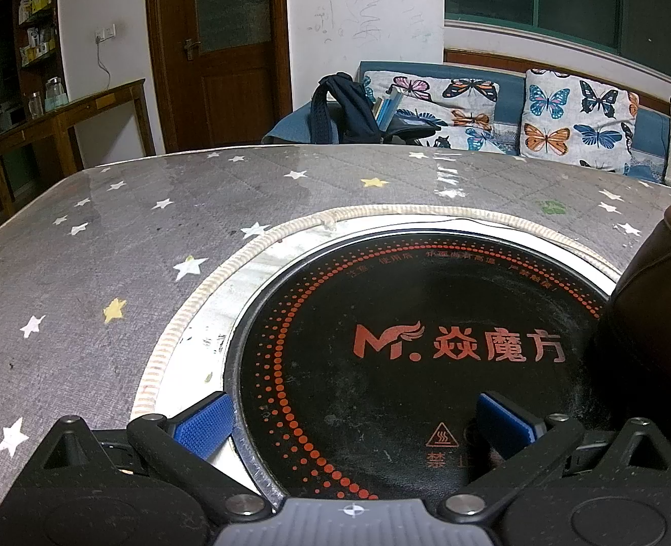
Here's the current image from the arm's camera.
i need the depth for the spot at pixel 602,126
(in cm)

~130.5 centimetres

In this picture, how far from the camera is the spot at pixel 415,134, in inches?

~44.3 inches

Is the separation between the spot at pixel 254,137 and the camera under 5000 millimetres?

yes

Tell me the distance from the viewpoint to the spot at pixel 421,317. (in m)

~0.197 metres

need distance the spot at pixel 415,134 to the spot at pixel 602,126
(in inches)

~39.1 inches

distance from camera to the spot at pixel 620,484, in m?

~0.047 metres

